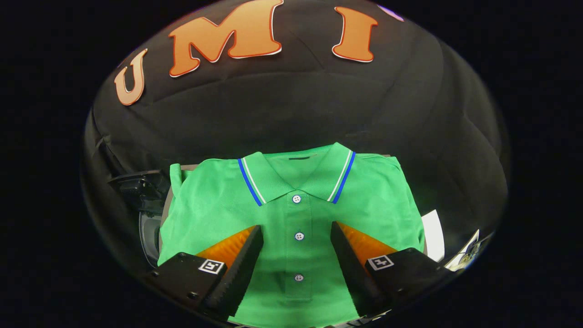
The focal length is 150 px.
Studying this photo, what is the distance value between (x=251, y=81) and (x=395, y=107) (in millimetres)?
628

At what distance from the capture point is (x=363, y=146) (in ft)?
2.36

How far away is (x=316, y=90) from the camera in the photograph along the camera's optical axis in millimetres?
461

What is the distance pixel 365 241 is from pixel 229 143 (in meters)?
0.66

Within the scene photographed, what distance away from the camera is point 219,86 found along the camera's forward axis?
15.38 inches

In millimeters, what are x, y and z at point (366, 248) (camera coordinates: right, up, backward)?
(57, -76, -88)

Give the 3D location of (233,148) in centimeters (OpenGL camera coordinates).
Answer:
(-29.0, 9.8, -64.2)

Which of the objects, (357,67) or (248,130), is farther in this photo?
(248,130)

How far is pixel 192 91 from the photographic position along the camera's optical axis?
37.0 centimetres

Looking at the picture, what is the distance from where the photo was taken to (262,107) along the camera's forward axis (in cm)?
50.0

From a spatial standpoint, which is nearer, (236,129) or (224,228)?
(224,228)

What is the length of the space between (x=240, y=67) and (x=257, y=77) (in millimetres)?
80

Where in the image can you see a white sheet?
[433,234]

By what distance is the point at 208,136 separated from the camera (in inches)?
22.10

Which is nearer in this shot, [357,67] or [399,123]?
[357,67]

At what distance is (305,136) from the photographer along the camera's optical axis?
0.64 meters

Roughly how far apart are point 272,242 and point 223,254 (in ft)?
0.22

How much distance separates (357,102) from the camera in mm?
504
